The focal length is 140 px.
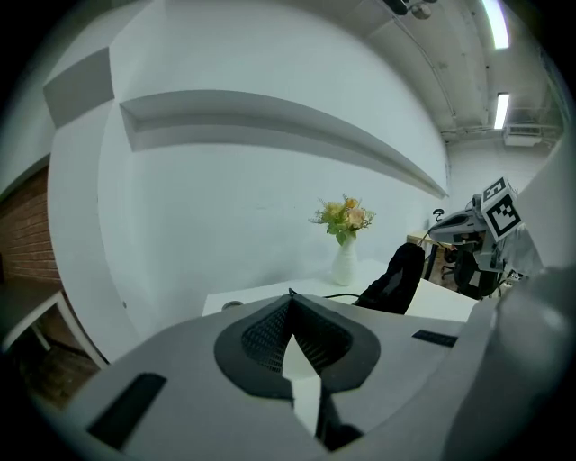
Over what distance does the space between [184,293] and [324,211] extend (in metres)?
0.70

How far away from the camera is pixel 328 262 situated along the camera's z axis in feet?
2.68

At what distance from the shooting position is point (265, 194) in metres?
0.60

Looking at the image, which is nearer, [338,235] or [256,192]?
[338,235]

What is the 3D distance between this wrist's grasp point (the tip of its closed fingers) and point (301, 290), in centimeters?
38.2

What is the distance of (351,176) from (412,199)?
118.4 centimetres

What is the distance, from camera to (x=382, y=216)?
100.3 centimetres

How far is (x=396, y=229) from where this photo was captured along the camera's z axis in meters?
1.16

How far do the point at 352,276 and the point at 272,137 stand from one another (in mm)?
685

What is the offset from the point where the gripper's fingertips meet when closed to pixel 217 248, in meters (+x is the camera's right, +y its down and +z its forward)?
(-0.316, 0.031, 0.436)

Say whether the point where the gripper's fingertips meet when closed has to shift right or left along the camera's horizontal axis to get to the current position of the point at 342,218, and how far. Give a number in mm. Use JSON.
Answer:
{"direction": "right", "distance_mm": 161}

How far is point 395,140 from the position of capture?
760 mm

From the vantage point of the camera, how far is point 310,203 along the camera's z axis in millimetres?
702

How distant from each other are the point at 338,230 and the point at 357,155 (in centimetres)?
70.2

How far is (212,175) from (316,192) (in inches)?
19.86

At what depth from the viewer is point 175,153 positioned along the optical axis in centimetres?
41.4

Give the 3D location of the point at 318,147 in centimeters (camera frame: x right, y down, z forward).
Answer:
(16.1, -44.5, 67.1)

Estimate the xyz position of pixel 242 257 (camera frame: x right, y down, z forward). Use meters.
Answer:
(-0.211, 0.135, 0.598)

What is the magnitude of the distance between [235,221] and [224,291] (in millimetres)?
342

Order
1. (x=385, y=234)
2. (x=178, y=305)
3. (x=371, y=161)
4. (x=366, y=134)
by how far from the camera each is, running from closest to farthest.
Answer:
(x=178, y=305), (x=366, y=134), (x=371, y=161), (x=385, y=234)

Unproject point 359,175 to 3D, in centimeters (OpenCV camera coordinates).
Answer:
(47.9, -36.2, 82.7)

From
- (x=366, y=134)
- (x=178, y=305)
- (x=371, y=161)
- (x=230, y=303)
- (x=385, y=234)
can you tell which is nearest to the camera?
(x=230, y=303)

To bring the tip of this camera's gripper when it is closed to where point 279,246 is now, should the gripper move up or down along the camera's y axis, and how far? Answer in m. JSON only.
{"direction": "down", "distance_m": 0.034}

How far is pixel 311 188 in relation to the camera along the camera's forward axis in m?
0.69

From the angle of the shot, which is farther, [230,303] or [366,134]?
[366,134]

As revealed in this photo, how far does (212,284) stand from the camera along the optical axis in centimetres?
55.6
